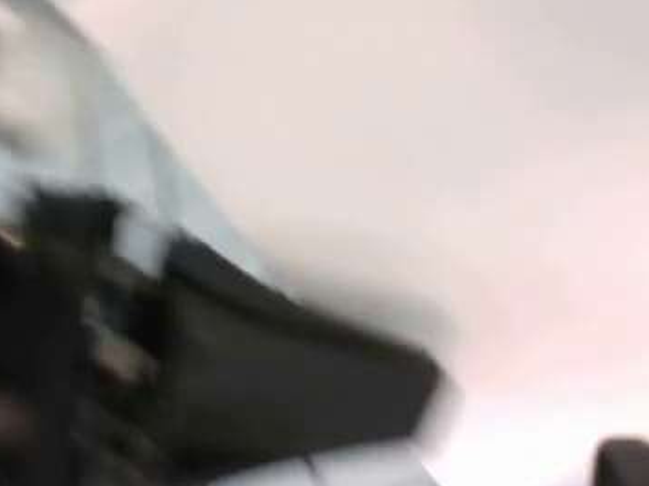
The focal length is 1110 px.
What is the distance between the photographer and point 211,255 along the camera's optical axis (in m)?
0.239

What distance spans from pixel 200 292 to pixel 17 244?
0.125ft

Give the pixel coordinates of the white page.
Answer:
(484, 88)

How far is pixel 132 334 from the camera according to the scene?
0.229m

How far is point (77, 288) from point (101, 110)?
11.92 inches

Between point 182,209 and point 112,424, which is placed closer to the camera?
point 112,424

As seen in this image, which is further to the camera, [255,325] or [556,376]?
[556,376]

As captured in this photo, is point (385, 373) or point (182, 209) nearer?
point (385, 373)

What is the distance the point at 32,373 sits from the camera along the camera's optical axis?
20.8 cm

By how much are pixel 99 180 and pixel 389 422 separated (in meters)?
0.264

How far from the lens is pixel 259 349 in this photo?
23.1cm

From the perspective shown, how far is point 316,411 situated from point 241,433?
0.017 m

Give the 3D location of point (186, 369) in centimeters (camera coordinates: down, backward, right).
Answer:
(2.6, -22.7, -2.8)

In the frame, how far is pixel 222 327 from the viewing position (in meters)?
0.228

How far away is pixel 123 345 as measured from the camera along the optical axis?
22.7 cm

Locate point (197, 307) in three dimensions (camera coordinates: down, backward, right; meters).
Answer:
(0.013, -0.226, -0.026)

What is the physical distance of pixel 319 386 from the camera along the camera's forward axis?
0.238 metres

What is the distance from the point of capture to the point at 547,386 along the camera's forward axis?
0.299 metres
